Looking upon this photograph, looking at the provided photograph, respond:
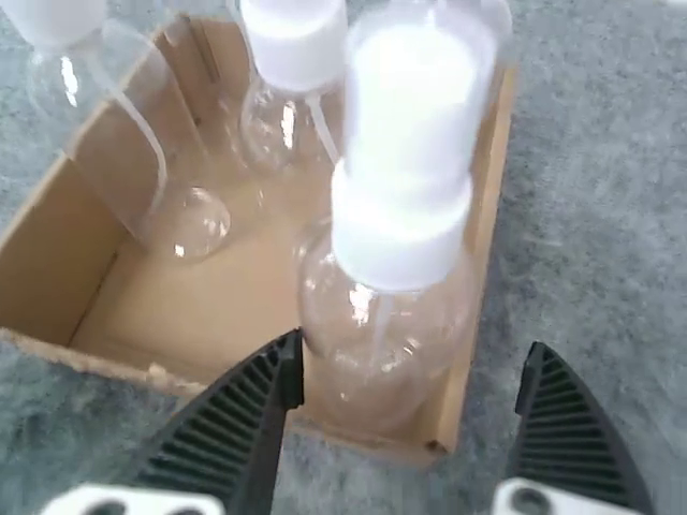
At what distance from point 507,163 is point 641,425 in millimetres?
135

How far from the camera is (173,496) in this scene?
75mm

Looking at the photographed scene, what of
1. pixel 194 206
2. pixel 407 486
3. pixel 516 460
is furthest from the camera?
pixel 194 206

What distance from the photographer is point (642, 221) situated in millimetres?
232

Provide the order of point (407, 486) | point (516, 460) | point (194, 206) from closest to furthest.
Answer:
point (516, 460) → point (407, 486) → point (194, 206)

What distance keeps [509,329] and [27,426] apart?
19.7 centimetres

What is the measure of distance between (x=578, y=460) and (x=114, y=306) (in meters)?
0.198

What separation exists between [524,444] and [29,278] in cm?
17.6

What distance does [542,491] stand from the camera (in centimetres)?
7.5

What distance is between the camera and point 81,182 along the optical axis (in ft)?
0.633

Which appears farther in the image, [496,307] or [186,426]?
[496,307]

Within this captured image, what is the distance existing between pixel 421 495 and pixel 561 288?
4.21 inches

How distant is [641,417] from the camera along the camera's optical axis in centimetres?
18.6

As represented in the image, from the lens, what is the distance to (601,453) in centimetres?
8.4

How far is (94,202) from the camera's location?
203 millimetres

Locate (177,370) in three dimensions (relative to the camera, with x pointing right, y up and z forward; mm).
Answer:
(-73, -47, 203)

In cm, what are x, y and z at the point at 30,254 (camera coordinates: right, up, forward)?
(-11.7, 0.1, 17.6)

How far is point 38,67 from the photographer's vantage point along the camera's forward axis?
136mm

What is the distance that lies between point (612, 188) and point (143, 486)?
24.2cm

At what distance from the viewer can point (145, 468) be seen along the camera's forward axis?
0.270 ft

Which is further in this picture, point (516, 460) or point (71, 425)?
point (71, 425)

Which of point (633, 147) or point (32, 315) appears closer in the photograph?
point (32, 315)

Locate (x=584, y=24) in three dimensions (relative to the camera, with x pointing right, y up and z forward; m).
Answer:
(0.145, 0.147, 0.304)
